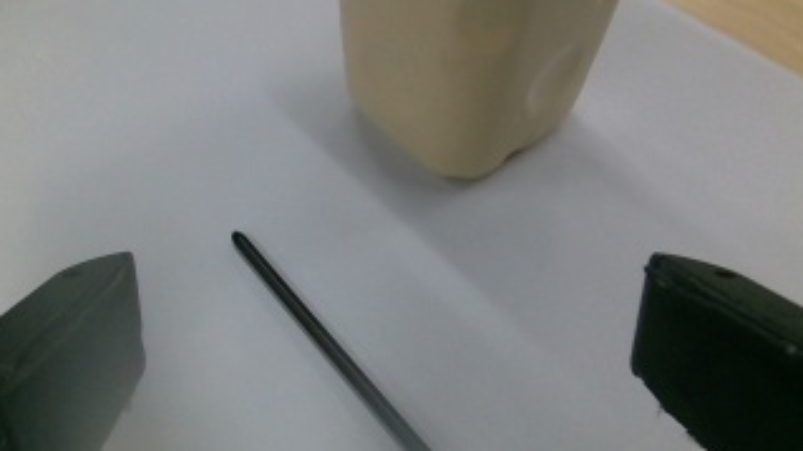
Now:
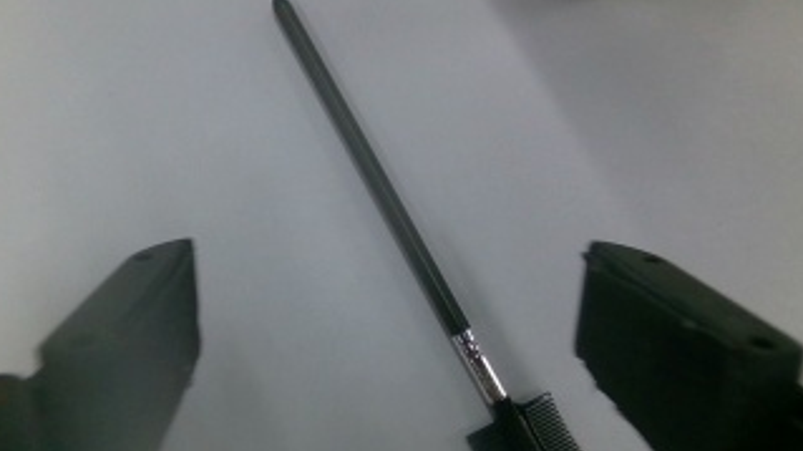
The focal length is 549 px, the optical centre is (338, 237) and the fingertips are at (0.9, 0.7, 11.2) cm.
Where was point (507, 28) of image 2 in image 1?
[407, 226]
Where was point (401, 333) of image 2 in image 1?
out of view
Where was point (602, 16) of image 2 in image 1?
[470, 205]
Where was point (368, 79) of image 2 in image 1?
[313, 278]
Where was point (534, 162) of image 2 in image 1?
[453, 316]
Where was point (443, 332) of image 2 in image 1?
out of view
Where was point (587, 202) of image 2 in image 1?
[502, 338]
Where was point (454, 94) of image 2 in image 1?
[380, 277]
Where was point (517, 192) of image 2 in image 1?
[446, 340]
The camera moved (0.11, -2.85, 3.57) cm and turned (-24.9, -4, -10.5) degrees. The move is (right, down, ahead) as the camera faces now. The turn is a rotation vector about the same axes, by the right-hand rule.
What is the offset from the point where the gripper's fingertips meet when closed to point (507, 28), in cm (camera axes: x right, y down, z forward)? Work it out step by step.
Match in image 1: (407, 226)
Lens distortion: small
Without the rotation = (407, 226) rotated by (24.9, 4, 10.5) degrees = (481, -13)
Parallax in y = -13 − 28 = -41 px
Pixels from centre = -13 − 237 = -250 px
Depth = (focal length × move down − pixels from centre × move ahead) ÷ parallax = (549 × (-2.85) − (-250) × 3.57) ÷ (-41) = (-1564.65 − (-892.5)) ÷ (-41) = -672.15 ÷ (-41) = 16.4 cm
Right of the camera = (x − centre x) × depth ÷ focal length = (507 − 338) × 16.4 ÷ 549 = 5.0 cm
Down from the camera = (y − centre y) × depth ÷ focal length = (28 − 237) × 16.4 ÷ 549 = -6.2 cm
Offset = (right, down, depth) − fingertips = (5.0, -6.2, 16.4) − (0.9, 0.7, 11.2) = (4.1, -6.9, 5.2) cm
Would closing now pinch that exact spot? no
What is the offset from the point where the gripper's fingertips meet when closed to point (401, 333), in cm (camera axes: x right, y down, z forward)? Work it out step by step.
Match in image 1: out of view, so can't triangulate
Estimated depth ≈ 15.3 cm
Right of the camera = (x − centre x) × depth ÷ focal length = (401 − 338) × 15.3 ÷ 549 = 1.8 cm
Down from the camera = (y − centre y) × depth ÷ focal length = (333 − 237) × 15.3 ÷ 549 = 2.7 cm
Offset = (right, down, depth) − fingertips = (1.8, 2.7, 15.3) − (0.9, 0.7, 11.2) = (0.9, 2.0, 4.1) cm
Would closing now pinch that exact spot? no
